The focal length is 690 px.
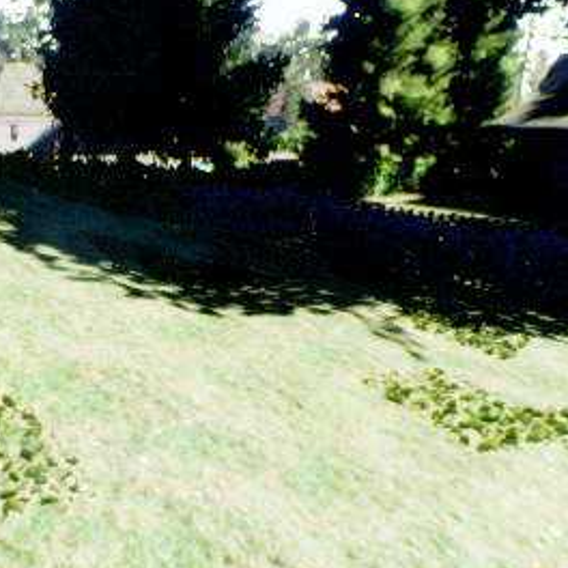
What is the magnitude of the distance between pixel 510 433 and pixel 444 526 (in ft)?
6.11

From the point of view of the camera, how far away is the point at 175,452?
4.58 m

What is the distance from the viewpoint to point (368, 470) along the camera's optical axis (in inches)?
203

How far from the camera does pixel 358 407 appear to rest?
6.21 metres

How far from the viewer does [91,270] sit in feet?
28.1

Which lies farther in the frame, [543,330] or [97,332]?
[543,330]

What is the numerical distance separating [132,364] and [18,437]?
1.66 meters

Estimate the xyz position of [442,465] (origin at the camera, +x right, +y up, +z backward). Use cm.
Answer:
(113, -138, -546)

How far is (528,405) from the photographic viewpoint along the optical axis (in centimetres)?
721

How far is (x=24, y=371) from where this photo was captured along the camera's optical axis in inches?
209

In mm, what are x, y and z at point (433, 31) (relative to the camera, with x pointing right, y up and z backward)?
(7683, 13756, -42037)

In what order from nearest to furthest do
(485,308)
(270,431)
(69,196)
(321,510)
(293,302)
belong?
(321,510) < (270,431) < (293,302) < (485,308) < (69,196)

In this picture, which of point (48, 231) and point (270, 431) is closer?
point (270, 431)

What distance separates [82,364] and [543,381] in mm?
5027

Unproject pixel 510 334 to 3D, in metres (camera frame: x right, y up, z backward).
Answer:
(2.85, -0.71, -9.93)

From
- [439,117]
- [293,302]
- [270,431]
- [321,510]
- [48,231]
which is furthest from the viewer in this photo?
[439,117]

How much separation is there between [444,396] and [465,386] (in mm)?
716

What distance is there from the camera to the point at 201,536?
3828 mm

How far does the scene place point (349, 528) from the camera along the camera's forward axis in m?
4.32

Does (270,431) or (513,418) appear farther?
(513,418)

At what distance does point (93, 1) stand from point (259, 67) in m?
9.12

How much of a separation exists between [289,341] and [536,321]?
207 inches

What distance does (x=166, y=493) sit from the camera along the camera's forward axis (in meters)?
4.08
